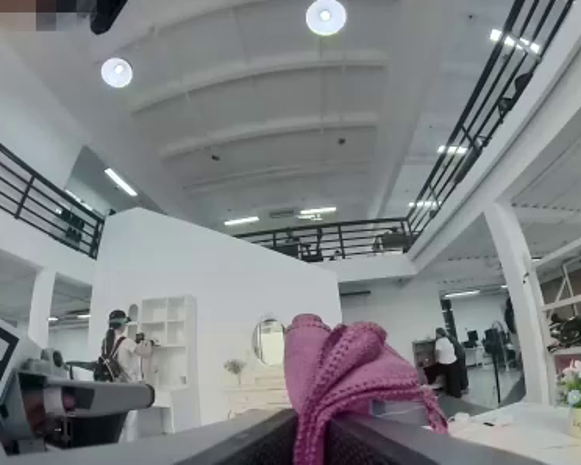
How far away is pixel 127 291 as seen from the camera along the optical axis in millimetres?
3090

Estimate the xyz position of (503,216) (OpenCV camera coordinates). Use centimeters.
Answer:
(222.6, -30.4, 198.4)

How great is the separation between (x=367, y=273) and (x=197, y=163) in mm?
5431

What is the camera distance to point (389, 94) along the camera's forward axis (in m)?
4.982

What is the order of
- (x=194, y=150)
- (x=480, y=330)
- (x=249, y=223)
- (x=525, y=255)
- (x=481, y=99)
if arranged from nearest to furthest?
(x=525, y=255) → (x=481, y=99) → (x=480, y=330) → (x=194, y=150) → (x=249, y=223)

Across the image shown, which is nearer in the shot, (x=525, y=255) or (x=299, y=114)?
(x=525, y=255)

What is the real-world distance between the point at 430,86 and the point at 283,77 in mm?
2908

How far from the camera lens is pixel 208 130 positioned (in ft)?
19.257

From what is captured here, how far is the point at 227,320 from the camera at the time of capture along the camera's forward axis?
2.822 metres

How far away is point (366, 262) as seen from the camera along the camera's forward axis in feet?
15.005

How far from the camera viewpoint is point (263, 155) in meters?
6.629

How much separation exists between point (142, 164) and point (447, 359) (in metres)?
8.148

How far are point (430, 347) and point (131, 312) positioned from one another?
6001 millimetres

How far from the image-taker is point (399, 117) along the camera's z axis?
4817mm

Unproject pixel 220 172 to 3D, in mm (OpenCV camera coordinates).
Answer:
(-2020, -1789, 6995)

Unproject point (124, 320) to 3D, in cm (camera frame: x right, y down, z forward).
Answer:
(-181.0, 84.2, 215.1)

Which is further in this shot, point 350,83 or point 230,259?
point 350,83

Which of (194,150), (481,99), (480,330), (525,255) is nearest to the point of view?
(525,255)

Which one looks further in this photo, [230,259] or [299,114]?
[299,114]

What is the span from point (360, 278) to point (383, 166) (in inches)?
134.07

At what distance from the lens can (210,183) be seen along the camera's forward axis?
733.8 cm

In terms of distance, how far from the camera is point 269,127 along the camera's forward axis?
5.929m

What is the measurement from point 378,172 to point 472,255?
349.4 centimetres
